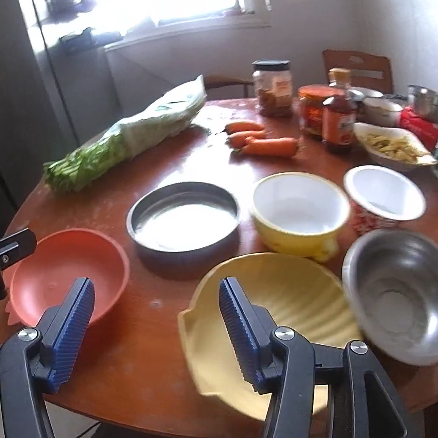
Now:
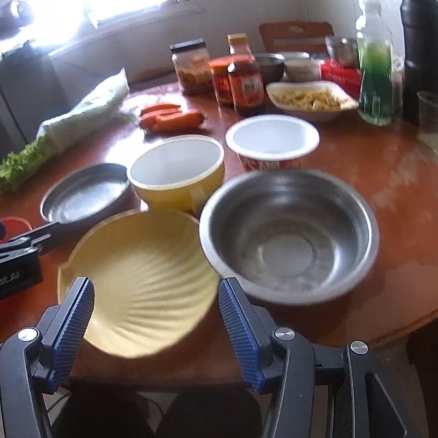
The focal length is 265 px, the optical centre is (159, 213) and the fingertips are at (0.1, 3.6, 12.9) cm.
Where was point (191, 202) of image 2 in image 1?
[320, 251]
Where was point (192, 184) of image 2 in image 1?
[326, 233]
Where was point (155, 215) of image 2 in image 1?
[285, 260]
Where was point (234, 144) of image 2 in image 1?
[355, 193]
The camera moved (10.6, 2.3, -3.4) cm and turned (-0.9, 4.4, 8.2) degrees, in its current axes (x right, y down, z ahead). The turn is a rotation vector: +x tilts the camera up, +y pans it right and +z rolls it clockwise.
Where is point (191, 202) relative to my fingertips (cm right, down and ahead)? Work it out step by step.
In image 1: (320, 251)
Lens distortion: too large to triangulate
Depth: about 26.3 cm
Right of the camera = (x - centre x) * depth / focal length = (191 - 159) * 26.3 / 265 = 3.2 cm
Down from the camera = (y - centre y) * depth / focal length = (202 - 213) * 26.3 / 265 = -1.1 cm
Offset = (right, down, depth) - fingertips = (3.2, -1.1, 26.3) - (0.1, 3.6, 12.9) = (3.1, -4.7, 13.4) cm
Is that point where the fingertips would close? no
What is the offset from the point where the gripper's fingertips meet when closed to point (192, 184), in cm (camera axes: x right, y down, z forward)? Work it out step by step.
In image 1: (326, 233)
Lens distortion: too large to triangulate
Depth: about 25.0 cm
Right of the camera = (x - centre x) * depth / focal length = (192 - 159) * 25.0 / 265 = 3.1 cm
Down from the camera = (y - centre y) * depth / focal length = (184 - 213) * 25.0 / 265 = -2.7 cm
Offset = (right, down, depth) - fingertips = (3.1, -2.7, 25.0) - (0.1, 3.6, 12.9) = (3.0, -6.3, 12.1) cm
Is that point where the fingertips would close? no
